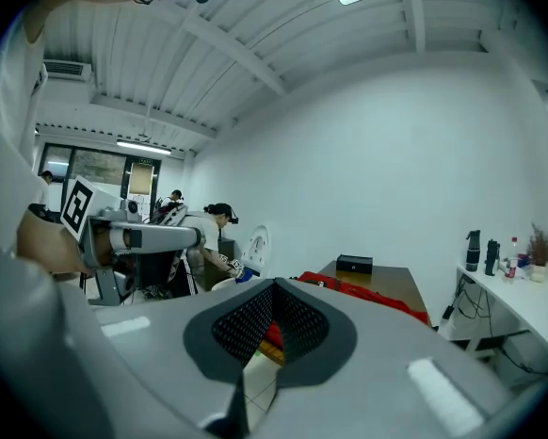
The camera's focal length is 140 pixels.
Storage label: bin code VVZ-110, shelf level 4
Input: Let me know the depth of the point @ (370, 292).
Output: 0.41 m.
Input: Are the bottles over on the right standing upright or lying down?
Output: Upright
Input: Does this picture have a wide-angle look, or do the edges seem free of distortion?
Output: Wide-angle, with curved edges
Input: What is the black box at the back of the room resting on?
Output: A brown tabletop
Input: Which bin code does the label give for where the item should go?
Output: The label gives bin code VVZ-110.
